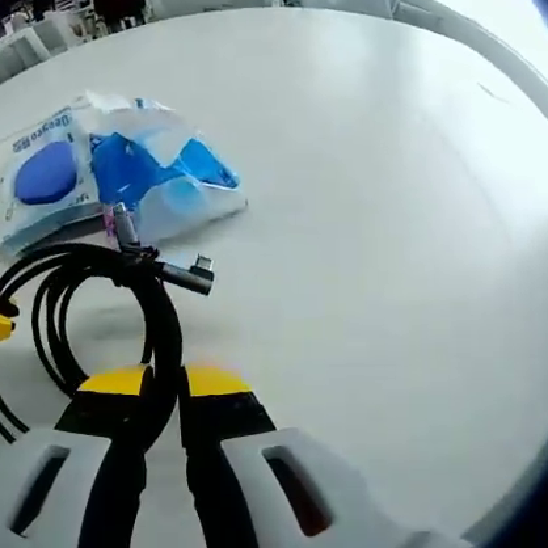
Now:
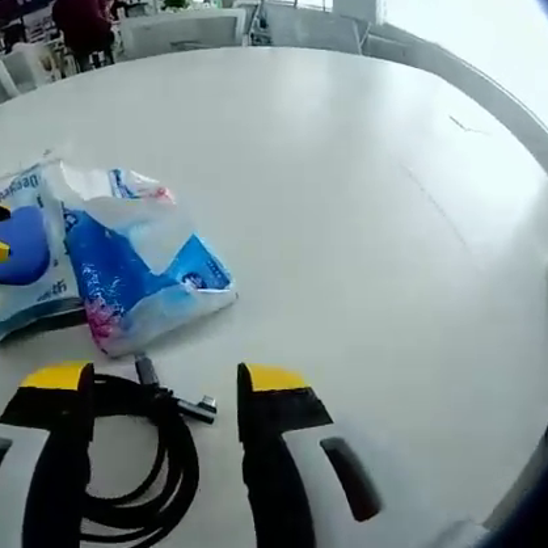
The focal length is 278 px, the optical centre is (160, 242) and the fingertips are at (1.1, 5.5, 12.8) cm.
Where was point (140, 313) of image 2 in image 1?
[149, 207]
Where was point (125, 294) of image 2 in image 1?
[138, 193]
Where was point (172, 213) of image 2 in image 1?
[182, 123]
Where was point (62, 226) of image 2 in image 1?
[88, 150]
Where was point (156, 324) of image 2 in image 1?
[164, 221]
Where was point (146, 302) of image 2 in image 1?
[153, 193]
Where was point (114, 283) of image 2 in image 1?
[130, 186]
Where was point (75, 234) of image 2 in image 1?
[99, 153]
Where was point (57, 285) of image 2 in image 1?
[80, 197]
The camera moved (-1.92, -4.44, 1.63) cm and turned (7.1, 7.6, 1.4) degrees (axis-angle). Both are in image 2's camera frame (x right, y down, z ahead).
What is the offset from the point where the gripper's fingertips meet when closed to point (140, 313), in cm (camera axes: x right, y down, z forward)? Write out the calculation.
In image 1: (149, 207)
Lens distortion: small
Without the rotation = (149, 207) rotated by (-7.1, -7.6, -1.4) degrees = (111, 242)
Shift in y = 242 - 313 = -71 px
Pixels from centre = 242 - 242 = 0 px
Depth = (focal length · move down - pixels from centre · move ahead) / shift = (278 · (-4.44) - 0 · 1.63) / (-71) = (-1234.32 - 0) / (-71) = -1234.32 / (-71) = 17.4 cm
Right of the camera ≈ -1.2 cm
Down from the camera ≈ 4.6 cm
From the fingertips = (right, down, depth) - fingertips = (-1.2, 4.6, 17.4) - (1.1, 5.5, 12.8) = (-2.3, -0.9, 4.6) cm
Would the fingertips close on that exact spot? no
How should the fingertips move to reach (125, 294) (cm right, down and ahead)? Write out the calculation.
In image 1: (138, 193)
Lens distortion: small
Without the rotation = (138, 193) rotated by (-7.1, -7.6, -1.4) degrees = (100, 228)
Shift in y = 228 - 294 = -66 px
Pixels from centre = 228 - 242 = -14 px
Depth = (focal length · move down - pixels from centre · move ahead) / shift = (278 · (-4.44) - (-14) · 1.63) / (-66) = (-1234.32 - (-22.82)) / (-66) = -1211.5 / (-66) = 18.4 cm
Right of the camera = (x - centre x) · depth / focal length = (125 - 160) · 18.4 / 278 = -2.3 cm
Down from the camera = (y - centre y) · depth / focal length = (294 - 242) · 18.4 / 278 = 3.4 cm
From the fingertips = (right, down, depth) - fingertips = (-2.3, 3.4, 18.4) - (1.1, 5.5, 12.8) = (-3.4, -2.1, 5.6) cm
Would the fingertips close on that exact spot? no
